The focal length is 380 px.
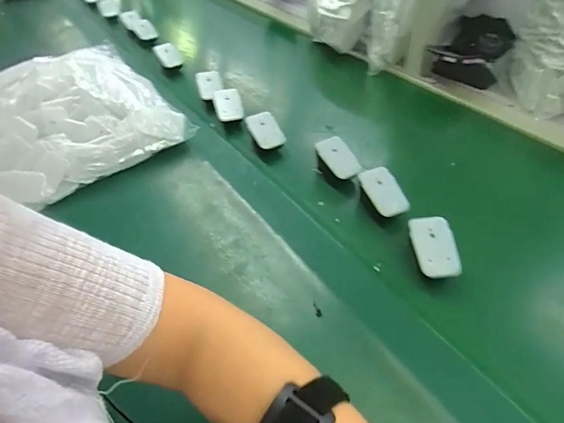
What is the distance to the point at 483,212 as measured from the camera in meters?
0.736

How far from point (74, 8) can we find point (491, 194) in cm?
110.7

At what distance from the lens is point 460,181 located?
28.64 inches

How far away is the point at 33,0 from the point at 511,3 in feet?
3.786

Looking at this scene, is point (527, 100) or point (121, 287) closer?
point (121, 287)

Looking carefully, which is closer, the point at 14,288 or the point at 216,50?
the point at 14,288

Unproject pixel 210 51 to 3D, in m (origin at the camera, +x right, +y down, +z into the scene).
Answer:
(-0.215, -0.478, 1.155)

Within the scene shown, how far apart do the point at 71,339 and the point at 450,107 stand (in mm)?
624

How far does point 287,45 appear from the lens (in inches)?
34.22

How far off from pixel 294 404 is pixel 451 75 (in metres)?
0.641

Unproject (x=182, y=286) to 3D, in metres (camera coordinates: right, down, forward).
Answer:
(-0.071, 0.054, 0.277)

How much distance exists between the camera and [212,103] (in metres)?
0.671

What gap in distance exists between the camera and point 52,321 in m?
0.205

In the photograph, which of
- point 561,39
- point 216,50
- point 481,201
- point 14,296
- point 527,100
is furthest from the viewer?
point 216,50

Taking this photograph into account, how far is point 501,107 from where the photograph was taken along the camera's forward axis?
25.19 inches

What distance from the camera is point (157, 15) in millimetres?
1210

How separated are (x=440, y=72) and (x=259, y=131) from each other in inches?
13.81

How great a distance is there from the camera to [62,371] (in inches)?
8.06

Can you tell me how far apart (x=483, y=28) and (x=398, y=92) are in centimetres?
21.3

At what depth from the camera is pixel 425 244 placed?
1.385ft

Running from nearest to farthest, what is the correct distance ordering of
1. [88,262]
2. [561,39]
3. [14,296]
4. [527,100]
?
1. [14,296]
2. [88,262]
3. [561,39]
4. [527,100]

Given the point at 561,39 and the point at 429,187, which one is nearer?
the point at 561,39

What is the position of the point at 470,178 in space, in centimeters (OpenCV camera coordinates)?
(34.9, -6.2, 70.5)
